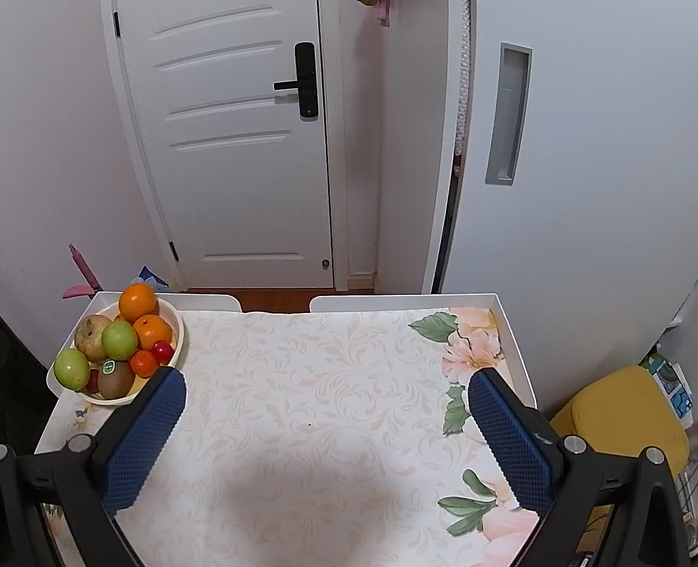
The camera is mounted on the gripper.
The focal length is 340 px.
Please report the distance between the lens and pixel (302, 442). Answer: around 33.7 cm
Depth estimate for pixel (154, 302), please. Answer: around 43.0 cm
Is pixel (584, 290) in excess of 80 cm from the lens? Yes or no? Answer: no
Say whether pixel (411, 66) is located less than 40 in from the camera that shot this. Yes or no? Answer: yes
